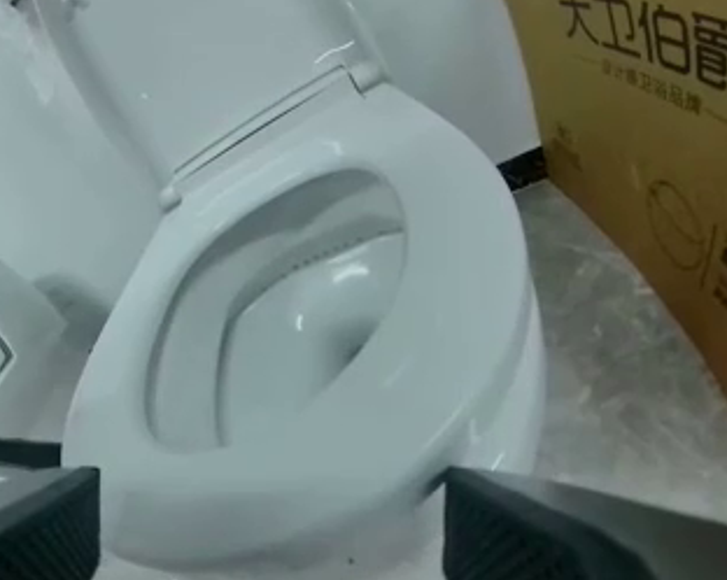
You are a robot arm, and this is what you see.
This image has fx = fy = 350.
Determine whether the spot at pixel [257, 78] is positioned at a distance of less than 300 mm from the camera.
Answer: nope
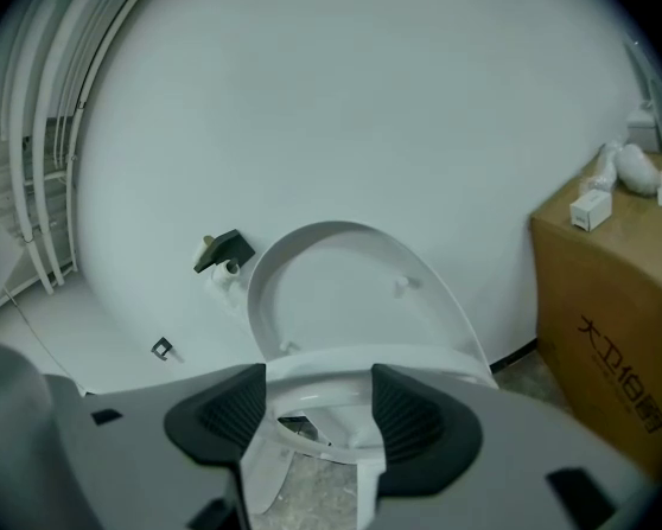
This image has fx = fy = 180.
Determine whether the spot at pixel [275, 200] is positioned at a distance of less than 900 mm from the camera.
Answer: yep
